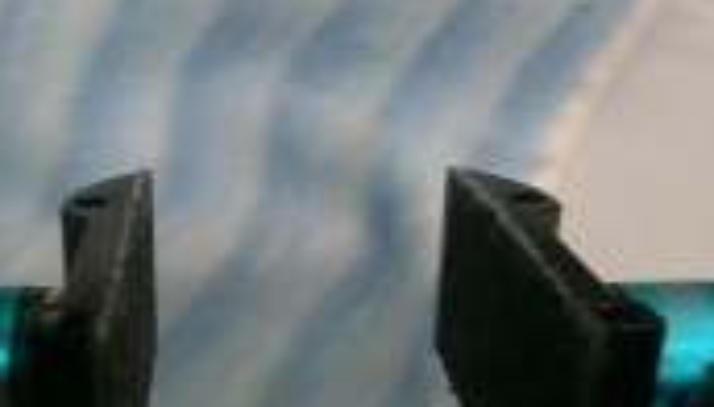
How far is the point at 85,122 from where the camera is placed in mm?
161

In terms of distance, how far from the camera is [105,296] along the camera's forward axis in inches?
3.01

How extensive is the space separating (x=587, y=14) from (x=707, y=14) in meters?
0.03

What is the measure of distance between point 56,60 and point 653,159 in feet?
0.37

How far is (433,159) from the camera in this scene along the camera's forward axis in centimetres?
17.0

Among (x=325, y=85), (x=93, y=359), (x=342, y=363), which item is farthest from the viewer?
(x=325, y=85)

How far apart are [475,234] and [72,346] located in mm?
46

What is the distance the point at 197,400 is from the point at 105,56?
2.78 inches

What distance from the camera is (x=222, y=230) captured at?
15.5cm

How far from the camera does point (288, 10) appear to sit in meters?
0.18

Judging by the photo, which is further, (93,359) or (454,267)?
(454,267)

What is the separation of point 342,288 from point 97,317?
8.2 centimetres

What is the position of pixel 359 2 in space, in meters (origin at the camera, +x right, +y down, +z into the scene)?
(0.000, -0.041, 0.187)

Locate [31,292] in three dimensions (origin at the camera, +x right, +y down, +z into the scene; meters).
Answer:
(-0.030, 0.008, 0.078)

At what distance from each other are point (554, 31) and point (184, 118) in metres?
0.08

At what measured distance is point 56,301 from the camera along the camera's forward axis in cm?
7.5

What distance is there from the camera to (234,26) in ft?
0.58

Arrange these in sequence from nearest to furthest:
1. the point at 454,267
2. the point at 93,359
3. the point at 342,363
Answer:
the point at 93,359 → the point at 454,267 → the point at 342,363

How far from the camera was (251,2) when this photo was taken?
18.2 cm

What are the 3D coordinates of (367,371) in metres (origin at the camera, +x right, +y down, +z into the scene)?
(0.001, 0.027, 0.147)

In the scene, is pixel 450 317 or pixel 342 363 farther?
pixel 342 363

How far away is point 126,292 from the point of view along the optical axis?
0.08m

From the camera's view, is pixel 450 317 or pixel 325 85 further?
pixel 325 85
